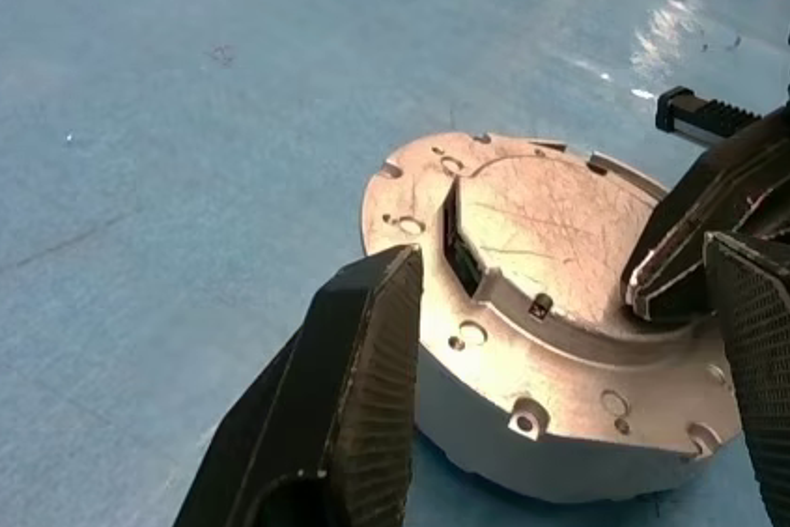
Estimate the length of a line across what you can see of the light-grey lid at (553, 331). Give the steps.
Actual size ≈ 8.7 cm
Opposite edges: (494, 135), (604, 500)
Size in the image = √((604 − 494)² + (500 − 135)²) = 381 px
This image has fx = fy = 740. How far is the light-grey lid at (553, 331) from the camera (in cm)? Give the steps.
Depth = focal length × actual size ÷ size in the image = 740 × 8.7 ÷ 381 = 16.9 cm
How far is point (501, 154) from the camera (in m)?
0.178
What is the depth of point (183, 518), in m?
0.061
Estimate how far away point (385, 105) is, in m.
0.252
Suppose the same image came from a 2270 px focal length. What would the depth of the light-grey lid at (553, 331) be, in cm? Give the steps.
Depth = focal length × actual size ÷ size in the image = 2270 × 8.7 ÷ 381 = 51.8 cm
